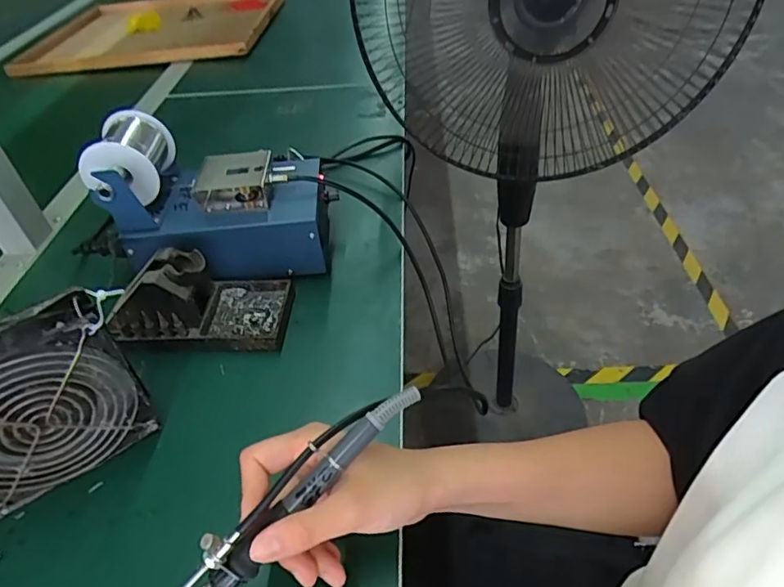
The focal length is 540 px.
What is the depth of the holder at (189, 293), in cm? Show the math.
Edge pixels: (118, 299), (291, 312)
True size ≈ 15.1 cm
Apparent size = √((291 - 118)² + (312 - 299)²) = 173 px
Depth = focal length × true size / apparent size = 540 × 15.1 / 173 = 47.1 cm
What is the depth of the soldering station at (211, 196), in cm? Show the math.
Edge pixels: (79, 171), (335, 197)
True size ≈ 24.6 cm
Apparent size = √((335 - 79)² + (197 - 171)²) = 257 px
Depth = focal length × true size / apparent size = 540 × 24.6 / 257 = 51.7 cm
